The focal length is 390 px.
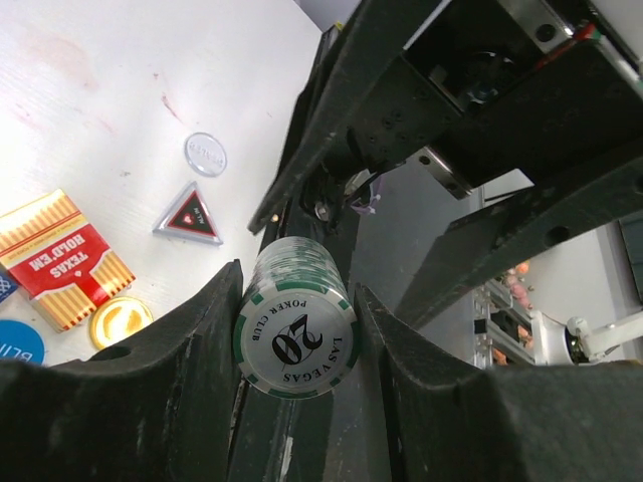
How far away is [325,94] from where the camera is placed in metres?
0.139

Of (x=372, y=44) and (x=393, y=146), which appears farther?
(x=393, y=146)

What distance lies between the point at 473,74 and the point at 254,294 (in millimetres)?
119

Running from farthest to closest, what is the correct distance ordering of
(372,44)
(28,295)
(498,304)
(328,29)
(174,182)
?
(498,304) → (328,29) → (174,182) → (28,295) → (372,44)

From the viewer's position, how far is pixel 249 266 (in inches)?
17.44

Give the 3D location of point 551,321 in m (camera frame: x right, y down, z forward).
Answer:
(0.559, 0.187, 0.960)

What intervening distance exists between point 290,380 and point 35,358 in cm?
29.8

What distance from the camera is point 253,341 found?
11.6 centimetres

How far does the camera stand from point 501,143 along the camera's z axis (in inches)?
6.30

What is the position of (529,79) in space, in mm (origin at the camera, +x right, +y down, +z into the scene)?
(71, -58, 135)

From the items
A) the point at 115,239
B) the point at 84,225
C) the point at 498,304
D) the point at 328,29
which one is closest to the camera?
the point at 84,225

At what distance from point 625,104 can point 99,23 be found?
447 mm

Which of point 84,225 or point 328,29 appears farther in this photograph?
point 328,29

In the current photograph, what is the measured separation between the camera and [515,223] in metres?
0.154

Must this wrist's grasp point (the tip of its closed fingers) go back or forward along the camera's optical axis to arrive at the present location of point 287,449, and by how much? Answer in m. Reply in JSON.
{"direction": "back", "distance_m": 0.088}

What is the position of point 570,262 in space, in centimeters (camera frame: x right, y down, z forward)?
(139.9, 9.5, 221.6)

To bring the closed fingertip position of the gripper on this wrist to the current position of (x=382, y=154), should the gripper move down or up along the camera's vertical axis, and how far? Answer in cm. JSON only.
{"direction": "up", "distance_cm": 6.4}

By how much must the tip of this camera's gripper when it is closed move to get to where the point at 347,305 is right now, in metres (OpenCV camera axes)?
(0.013, -0.001, -0.030)

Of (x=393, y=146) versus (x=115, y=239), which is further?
(x=115, y=239)

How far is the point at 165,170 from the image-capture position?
15.62 inches

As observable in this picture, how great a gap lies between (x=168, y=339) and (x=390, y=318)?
0.058 m

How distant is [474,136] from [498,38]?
0.163ft

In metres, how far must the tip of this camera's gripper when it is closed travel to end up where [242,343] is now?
0.038

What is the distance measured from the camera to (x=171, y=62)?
43.6 centimetres

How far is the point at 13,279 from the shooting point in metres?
0.271

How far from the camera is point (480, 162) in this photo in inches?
7.50

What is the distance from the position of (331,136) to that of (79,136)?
30.3 centimetres
